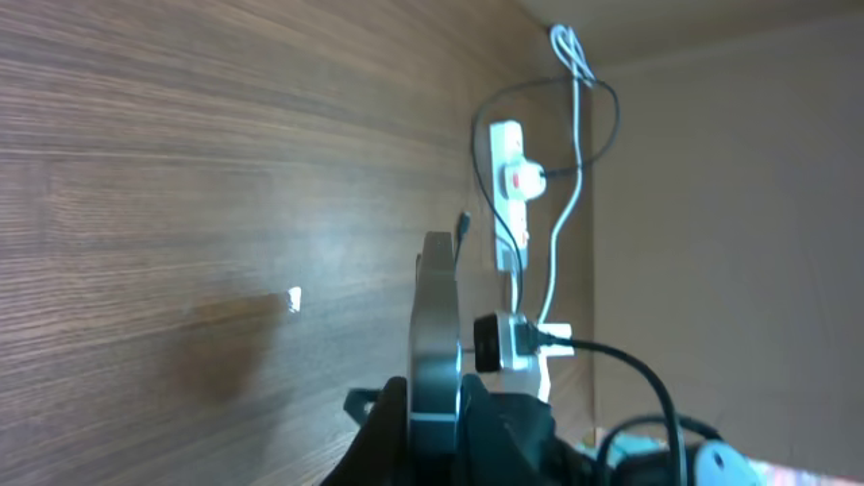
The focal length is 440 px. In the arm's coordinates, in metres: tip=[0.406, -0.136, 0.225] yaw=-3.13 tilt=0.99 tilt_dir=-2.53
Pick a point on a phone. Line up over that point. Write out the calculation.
Phone: pixel (435, 317)
Going straight down, the gripper lands at: (95, 310)
Offset right in the picture ≈ -0.014 m (as if seen from straight overhead; perspective puts the point's pixel right of the landing spot)
Offset up in the picture ≈ 0.020 m
Picture right, in the arm's axes = (cos(yaw), sin(yaw)) = (cos(-3.13), sin(-3.13)) = (-1.000, -0.012)
Picture up, in the arm's axes = (-sin(yaw), cos(yaw)) = (0.012, -1.000)
Move = offset right · picture right + offset up · picture up = -0.014 · (-1.000, -0.012) + 0.020 · (0.012, -1.000) = (0.014, -0.020) m
Target = tip + move = (0.406, -0.136) + (0.014, -0.020) = (0.420, -0.156) m
Distance to move = √(0.014² + (-0.020)²) = 0.024 m
Lined up to begin with (within 0.02 m)? 0.024 ≥ 0.02, so no
